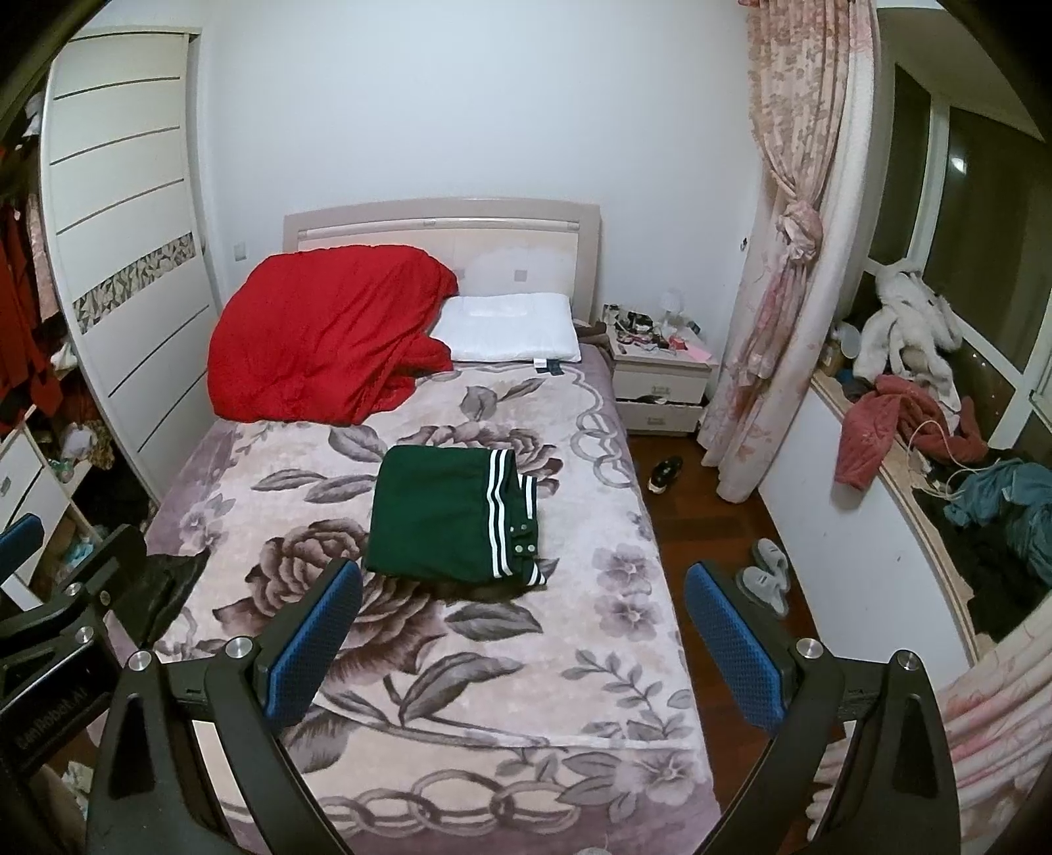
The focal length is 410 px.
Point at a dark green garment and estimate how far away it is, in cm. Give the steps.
Position in the image: (451, 512)
Edge pixels: (373, 511), (535, 518)
Size in pixels = √((535 - 373)² + (518 - 511)²) = 162 px
Physical size ≈ 34.5 cm
Depth = focal length × physical size / size in pixels = 410 × 34.5 / 162 = 87.3 cm
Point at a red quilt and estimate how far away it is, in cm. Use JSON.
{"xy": [323, 337], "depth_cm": 121.6}
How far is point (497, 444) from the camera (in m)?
1.194
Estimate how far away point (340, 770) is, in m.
0.515
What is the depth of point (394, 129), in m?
1.224
